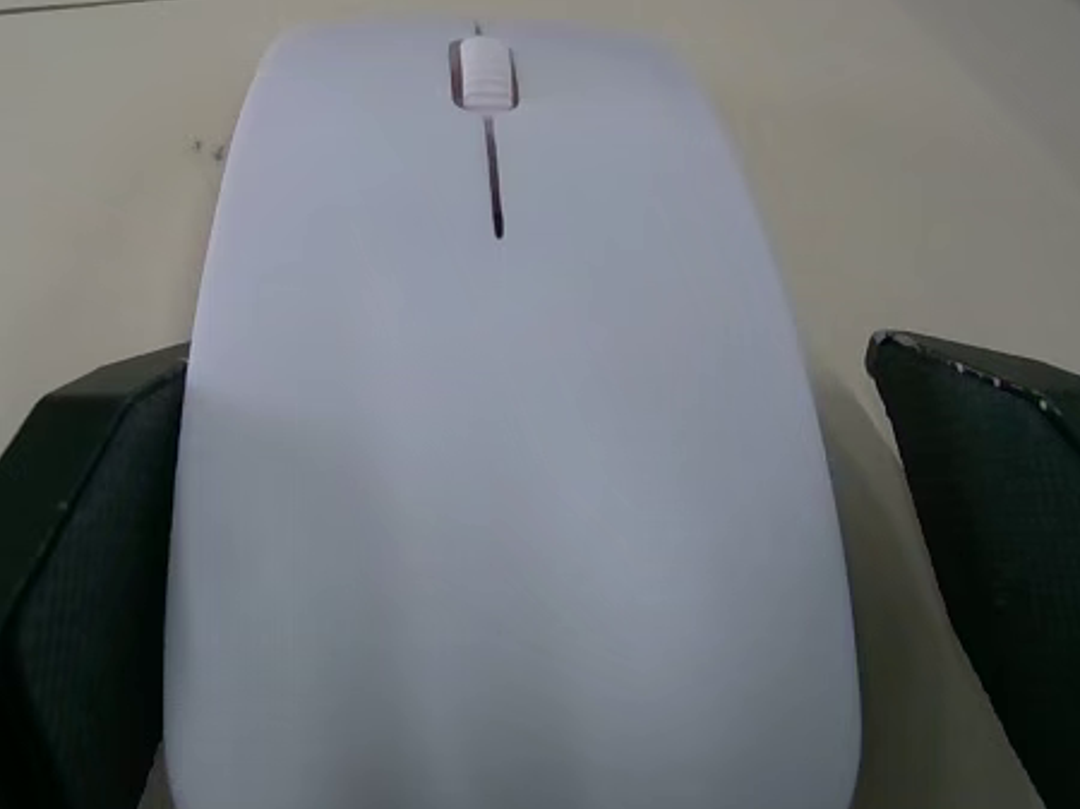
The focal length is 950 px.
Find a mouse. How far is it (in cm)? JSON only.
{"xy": [507, 606], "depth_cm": 7.1}
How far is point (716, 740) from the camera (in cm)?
6.8
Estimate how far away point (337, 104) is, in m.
0.109
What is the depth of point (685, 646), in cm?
7.1
